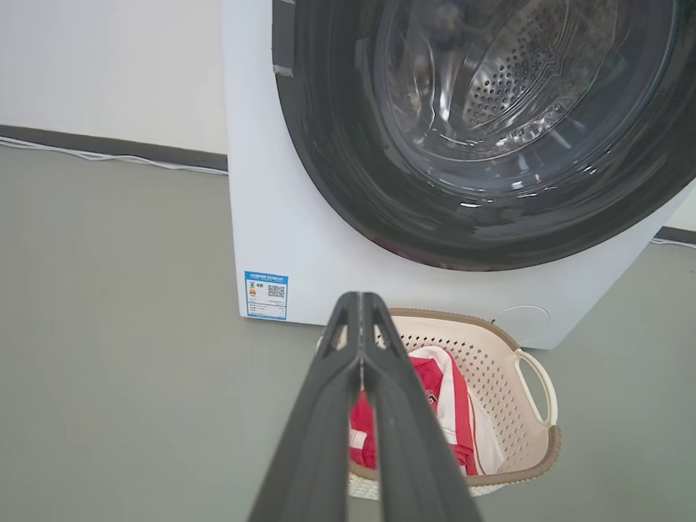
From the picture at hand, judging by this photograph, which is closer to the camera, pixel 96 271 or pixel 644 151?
pixel 644 151

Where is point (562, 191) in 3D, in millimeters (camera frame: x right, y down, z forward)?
(287, -94, 462)

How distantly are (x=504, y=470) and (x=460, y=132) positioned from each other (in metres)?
0.46

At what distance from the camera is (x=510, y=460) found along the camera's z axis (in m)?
0.47

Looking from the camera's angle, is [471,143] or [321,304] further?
[321,304]

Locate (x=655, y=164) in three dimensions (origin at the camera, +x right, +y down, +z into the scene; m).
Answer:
(0.385, -0.121, 0.420)

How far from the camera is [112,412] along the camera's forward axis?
0.51 meters

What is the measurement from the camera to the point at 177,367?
578 mm

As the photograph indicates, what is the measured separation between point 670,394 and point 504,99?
71.7 centimetres

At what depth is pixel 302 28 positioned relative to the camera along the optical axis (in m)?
0.34

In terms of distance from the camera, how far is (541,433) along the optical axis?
43.7 centimetres

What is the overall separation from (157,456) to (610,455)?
2.321ft

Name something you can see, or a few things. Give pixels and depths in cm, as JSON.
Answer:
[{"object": "basket", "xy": [509, 370], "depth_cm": 51.8}]

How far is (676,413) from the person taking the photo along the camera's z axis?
0.64 m

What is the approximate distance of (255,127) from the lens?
44.2 centimetres

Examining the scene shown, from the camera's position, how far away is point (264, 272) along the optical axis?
1.956 ft

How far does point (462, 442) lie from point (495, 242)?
0.911 ft
